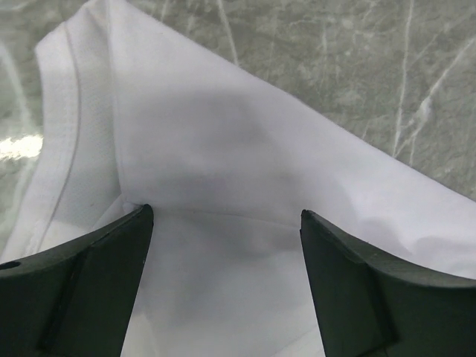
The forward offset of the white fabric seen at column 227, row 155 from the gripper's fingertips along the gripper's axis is 3.5 cm.
